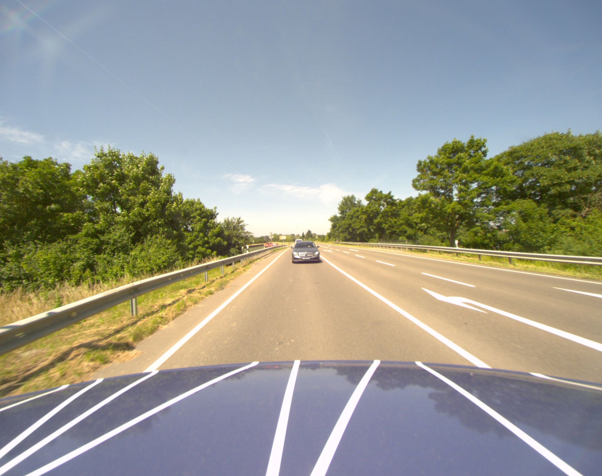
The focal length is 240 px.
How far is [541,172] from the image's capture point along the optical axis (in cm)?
1708

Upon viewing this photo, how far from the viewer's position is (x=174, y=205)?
610 inches

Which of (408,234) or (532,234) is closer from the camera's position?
(532,234)

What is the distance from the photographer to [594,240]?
1172cm

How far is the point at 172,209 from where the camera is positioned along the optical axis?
15.4 meters

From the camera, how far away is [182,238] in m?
18.4

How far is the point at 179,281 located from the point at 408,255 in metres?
18.3

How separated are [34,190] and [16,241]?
2.59m

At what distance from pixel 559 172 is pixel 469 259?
8.50m

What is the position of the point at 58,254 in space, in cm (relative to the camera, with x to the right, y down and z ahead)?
(-1124, 77, 1072)

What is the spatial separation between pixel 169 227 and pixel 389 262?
53.5 feet

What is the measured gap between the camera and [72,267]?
35.5 feet

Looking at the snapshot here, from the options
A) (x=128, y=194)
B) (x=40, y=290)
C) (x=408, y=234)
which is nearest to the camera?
(x=40, y=290)

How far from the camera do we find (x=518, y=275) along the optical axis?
376 inches

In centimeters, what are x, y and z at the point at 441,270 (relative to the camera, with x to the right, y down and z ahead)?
(679, 158, 1150)

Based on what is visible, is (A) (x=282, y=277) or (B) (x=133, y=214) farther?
(B) (x=133, y=214)

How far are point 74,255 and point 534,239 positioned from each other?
25.7 meters

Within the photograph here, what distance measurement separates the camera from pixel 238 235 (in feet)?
110

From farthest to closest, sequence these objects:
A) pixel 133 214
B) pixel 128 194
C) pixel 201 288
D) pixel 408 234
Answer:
pixel 408 234, pixel 128 194, pixel 133 214, pixel 201 288

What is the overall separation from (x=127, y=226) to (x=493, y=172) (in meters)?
24.4

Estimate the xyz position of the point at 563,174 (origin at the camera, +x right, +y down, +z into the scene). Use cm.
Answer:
(1764, -425, 1628)

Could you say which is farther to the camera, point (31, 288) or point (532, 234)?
point (532, 234)

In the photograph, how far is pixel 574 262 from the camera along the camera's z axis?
9430 millimetres
